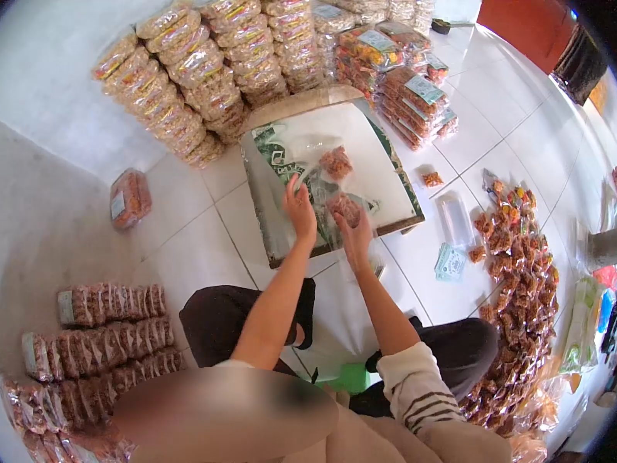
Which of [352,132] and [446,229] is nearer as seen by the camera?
[352,132]

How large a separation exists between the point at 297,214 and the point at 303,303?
0.269 m

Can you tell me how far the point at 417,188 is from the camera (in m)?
0.727

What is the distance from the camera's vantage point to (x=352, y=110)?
1.984ft

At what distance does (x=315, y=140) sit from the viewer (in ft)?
1.936

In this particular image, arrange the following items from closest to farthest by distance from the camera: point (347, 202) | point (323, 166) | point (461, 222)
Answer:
point (347, 202) → point (323, 166) → point (461, 222)

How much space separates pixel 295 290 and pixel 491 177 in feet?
2.780

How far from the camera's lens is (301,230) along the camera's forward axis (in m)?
0.444

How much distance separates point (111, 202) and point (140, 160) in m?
0.239

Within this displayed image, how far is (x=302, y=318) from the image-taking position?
0.585 metres

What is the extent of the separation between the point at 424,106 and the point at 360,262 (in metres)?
0.493

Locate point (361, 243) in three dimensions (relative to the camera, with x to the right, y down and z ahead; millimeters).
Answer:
(104, 23, 455)

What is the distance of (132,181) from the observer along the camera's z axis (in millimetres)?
795

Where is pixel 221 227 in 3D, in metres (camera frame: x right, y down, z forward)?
(-0.299, -0.015, 0.778)

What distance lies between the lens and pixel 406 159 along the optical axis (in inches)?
30.88

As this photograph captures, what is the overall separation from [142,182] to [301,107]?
2.582ft

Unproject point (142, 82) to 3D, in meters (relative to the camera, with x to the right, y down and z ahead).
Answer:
(-0.411, -0.394, 0.403)

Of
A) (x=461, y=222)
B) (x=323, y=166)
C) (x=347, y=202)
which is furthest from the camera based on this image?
(x=461, y=222)

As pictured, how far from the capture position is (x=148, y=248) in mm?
802

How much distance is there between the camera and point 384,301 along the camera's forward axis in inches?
14.68

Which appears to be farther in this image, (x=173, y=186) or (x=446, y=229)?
(x=173, y=186)

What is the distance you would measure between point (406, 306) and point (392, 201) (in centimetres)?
32.3
